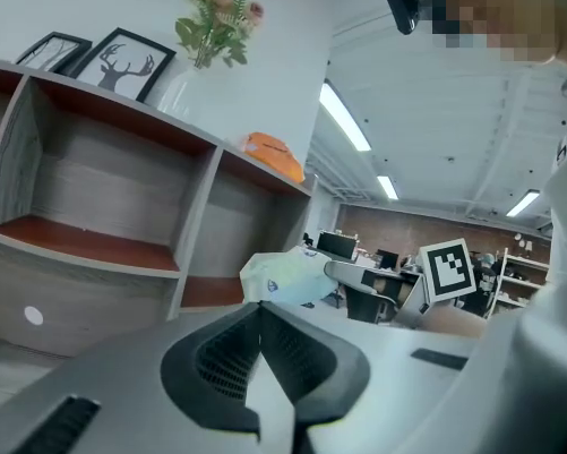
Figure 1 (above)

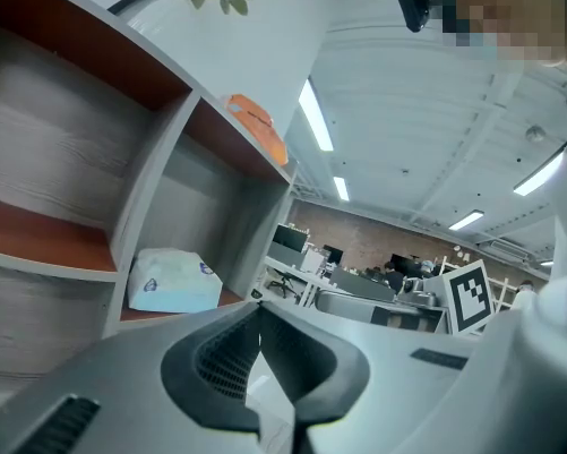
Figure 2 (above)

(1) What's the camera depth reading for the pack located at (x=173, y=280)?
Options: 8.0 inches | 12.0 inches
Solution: 8.0 inches
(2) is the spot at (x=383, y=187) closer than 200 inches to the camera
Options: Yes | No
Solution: Yes
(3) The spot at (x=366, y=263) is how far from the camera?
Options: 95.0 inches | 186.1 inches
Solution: 186.1 inches
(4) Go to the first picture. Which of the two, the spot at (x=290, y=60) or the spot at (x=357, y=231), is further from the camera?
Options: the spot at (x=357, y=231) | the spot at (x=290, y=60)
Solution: the spot at (x=357, y=231)
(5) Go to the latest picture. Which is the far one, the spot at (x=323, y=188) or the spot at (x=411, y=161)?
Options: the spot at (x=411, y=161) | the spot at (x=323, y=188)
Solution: the spot at (x=323, y=188)
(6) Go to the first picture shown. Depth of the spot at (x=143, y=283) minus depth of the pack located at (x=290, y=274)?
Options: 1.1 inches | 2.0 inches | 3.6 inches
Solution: 2.0 inches
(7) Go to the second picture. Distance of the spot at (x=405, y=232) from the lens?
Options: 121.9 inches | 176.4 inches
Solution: 176.4 inches
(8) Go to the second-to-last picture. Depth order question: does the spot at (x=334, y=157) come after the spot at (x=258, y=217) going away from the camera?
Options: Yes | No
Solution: Yes
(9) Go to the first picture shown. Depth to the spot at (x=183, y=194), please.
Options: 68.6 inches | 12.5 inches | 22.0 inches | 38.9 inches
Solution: 12.5 inches
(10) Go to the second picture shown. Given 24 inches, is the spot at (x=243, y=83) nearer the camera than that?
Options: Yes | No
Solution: Yes
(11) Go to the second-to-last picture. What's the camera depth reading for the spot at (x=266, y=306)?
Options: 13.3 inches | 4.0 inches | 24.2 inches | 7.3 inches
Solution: 4.0 inches
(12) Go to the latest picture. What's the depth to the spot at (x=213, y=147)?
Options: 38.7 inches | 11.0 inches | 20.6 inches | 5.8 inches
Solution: 11.0 inches
